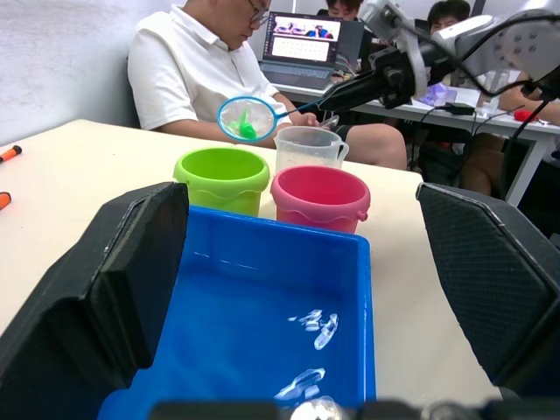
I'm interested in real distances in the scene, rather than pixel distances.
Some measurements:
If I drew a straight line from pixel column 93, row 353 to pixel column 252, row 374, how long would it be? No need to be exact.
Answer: 23 centimetres
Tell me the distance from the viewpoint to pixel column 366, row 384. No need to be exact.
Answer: 20 centimetres
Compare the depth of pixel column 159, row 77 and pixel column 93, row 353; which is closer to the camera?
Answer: pixel column 93, row 353
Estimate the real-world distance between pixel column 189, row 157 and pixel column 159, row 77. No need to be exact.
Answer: 50 centimetres
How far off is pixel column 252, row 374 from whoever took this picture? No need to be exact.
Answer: 26 centimetres
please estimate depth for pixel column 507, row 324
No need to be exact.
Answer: 6 centimetres
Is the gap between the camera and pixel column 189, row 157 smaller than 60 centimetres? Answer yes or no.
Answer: yes
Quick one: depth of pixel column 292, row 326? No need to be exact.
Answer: 31 centimetres
